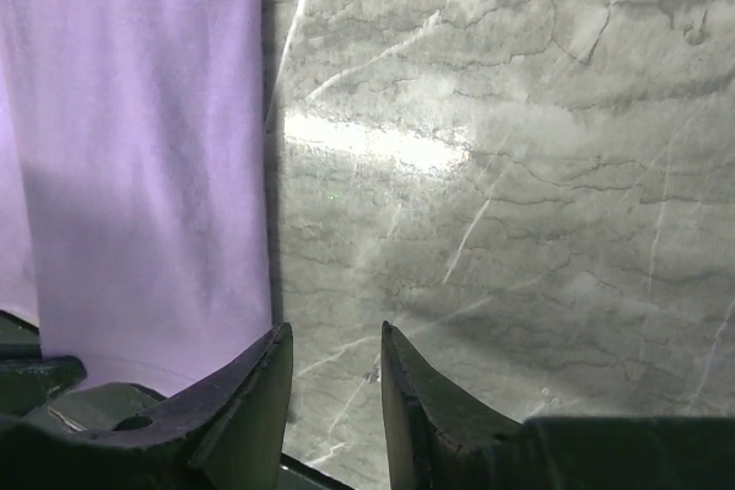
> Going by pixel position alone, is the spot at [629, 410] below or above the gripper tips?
In the image, the spot at [629, 410] is below the gripper tips.
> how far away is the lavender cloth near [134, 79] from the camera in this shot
Looks like 0.175 m.
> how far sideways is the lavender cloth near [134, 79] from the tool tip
Maybe 0.075 m to the left.
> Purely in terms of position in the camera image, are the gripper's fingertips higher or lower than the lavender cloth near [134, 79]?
The gripper's fingertips are lower in the camera image.
